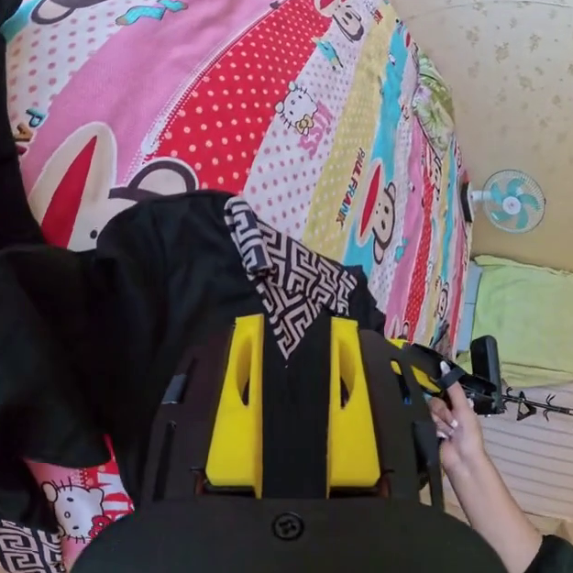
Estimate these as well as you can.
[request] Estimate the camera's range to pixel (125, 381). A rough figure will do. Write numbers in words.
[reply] eight inches
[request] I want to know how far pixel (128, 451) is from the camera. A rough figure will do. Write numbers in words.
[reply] seven inches
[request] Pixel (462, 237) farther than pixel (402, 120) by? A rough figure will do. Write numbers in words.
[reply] twenty-two inches
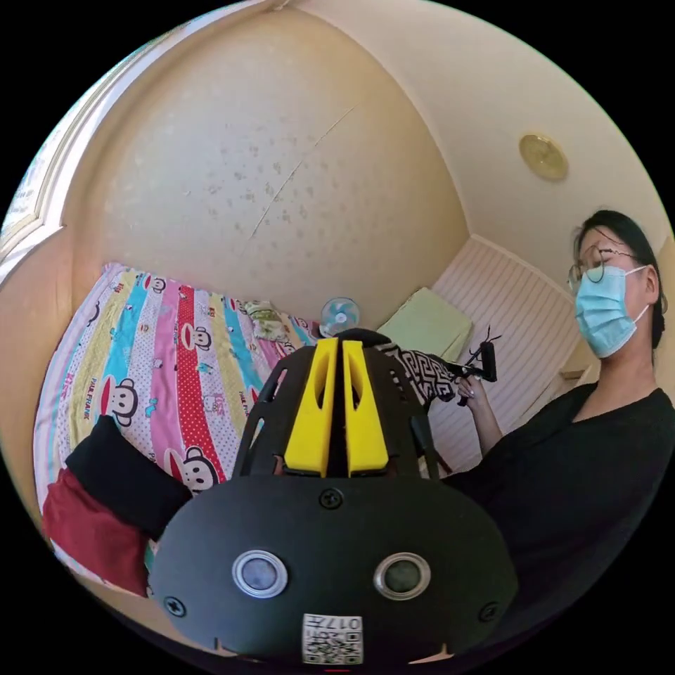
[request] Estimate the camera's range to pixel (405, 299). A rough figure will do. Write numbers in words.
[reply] one hundred six inches
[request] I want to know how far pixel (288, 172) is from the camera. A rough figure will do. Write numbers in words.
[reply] forty-one inches
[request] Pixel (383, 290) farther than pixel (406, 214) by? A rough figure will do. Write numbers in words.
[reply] twenty-five inches
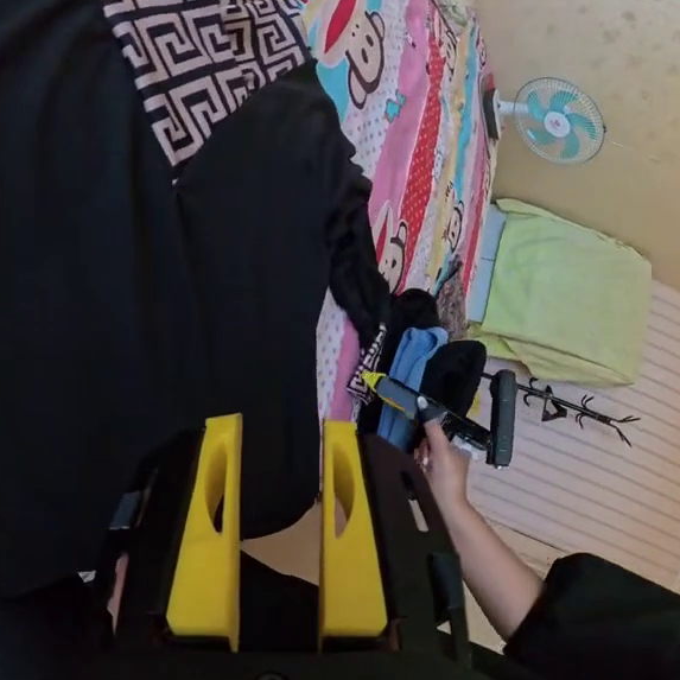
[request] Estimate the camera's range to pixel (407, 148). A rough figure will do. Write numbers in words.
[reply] twenty-two inches
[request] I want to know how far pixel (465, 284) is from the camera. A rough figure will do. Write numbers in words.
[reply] forty-six inches
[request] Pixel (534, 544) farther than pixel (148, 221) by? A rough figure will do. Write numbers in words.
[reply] seventy-four inches
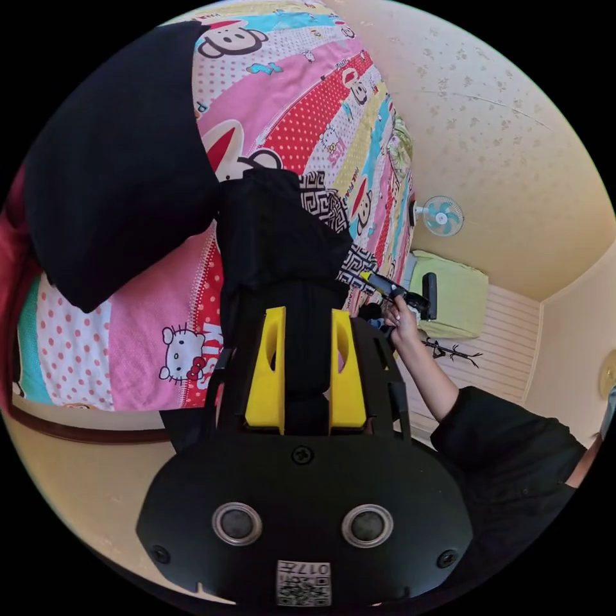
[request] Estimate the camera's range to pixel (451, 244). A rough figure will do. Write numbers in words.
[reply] sixty-nine inches
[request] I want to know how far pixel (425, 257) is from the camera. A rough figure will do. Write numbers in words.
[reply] eighty-two inches
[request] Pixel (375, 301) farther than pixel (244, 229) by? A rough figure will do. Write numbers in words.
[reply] twenty-seven inches
